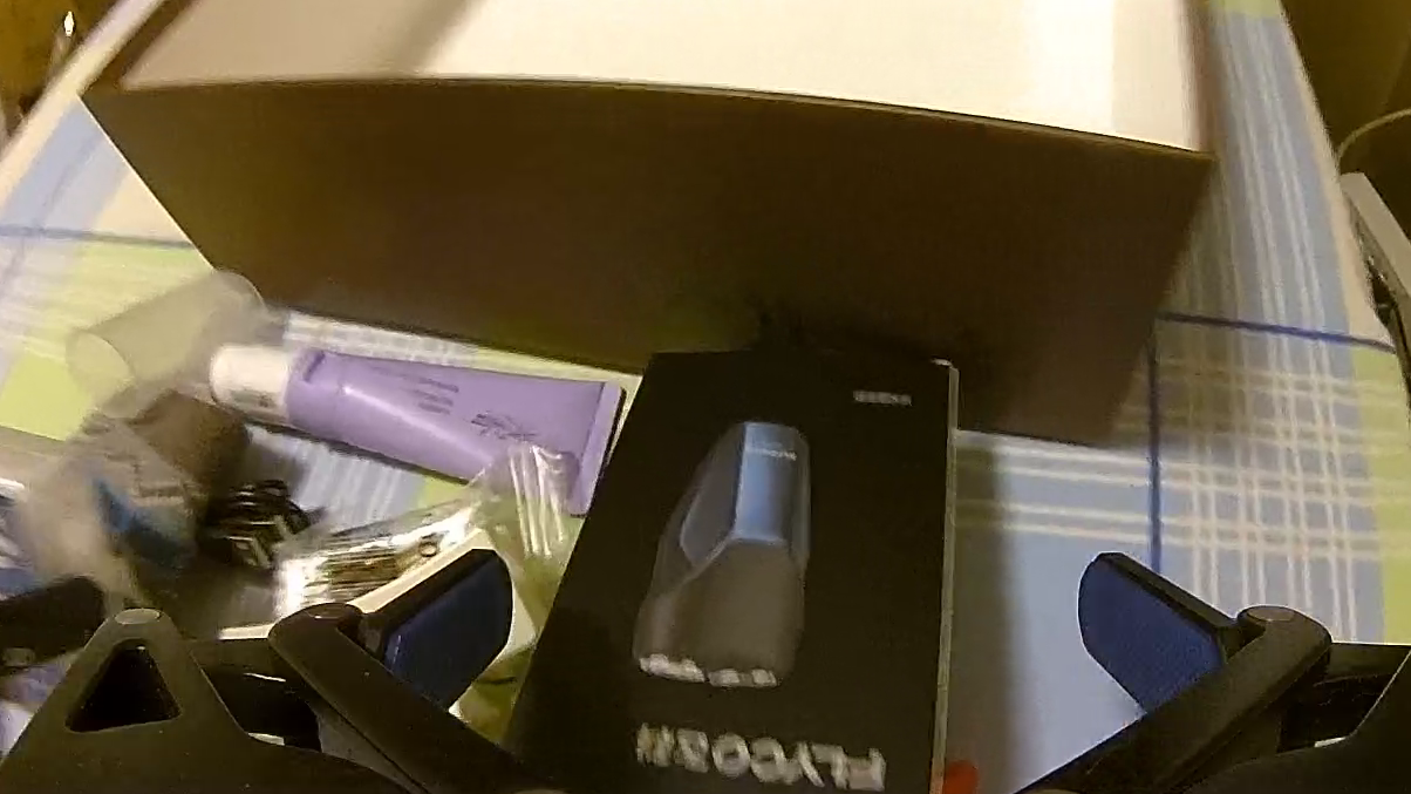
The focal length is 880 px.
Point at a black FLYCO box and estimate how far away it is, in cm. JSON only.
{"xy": [748, 621], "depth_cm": 16.4}
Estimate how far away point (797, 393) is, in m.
0.21
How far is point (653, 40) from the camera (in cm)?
36.8
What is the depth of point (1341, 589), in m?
0.21
